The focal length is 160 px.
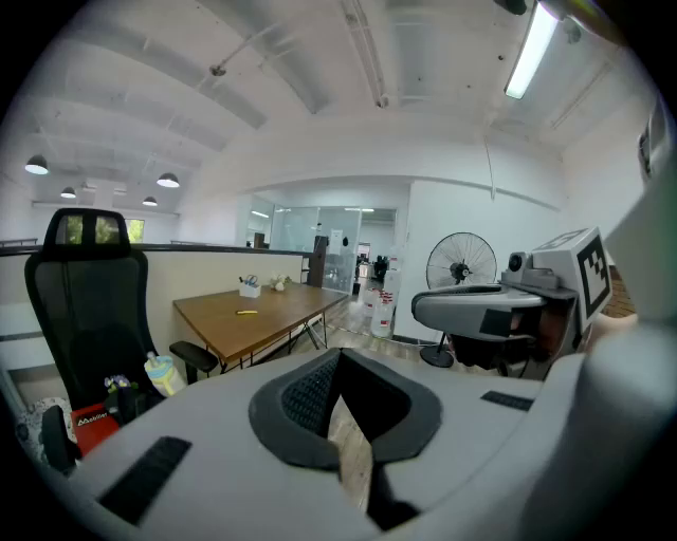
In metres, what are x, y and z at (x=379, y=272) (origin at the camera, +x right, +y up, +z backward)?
(1.155, -0.054, -4.569)

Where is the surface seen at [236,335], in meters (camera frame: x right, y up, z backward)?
(-0.372, -0.236, -0.494)

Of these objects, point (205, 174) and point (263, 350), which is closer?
point (263, 350)

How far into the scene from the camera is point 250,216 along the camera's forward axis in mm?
3605

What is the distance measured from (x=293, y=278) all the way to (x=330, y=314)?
1340mm

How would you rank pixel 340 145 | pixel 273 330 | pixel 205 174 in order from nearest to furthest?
pixel 273 330, pixel 340 145, pixel 205 174

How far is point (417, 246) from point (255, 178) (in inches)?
124.81

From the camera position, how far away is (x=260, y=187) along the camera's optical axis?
2712 mm

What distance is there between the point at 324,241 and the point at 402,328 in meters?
1.64

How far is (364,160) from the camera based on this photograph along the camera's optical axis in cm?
197.0

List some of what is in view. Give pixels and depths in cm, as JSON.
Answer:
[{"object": "standing fan", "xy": [460, 259], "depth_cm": 141.5}]

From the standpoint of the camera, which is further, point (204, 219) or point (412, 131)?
point (204, 219)

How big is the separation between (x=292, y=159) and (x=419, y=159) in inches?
79.83

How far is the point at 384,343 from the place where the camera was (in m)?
1.89

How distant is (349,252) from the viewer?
13.594ft

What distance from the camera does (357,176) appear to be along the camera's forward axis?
2.08 metres

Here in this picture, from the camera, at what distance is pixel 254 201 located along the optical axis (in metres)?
3.76

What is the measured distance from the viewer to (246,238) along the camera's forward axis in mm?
3676
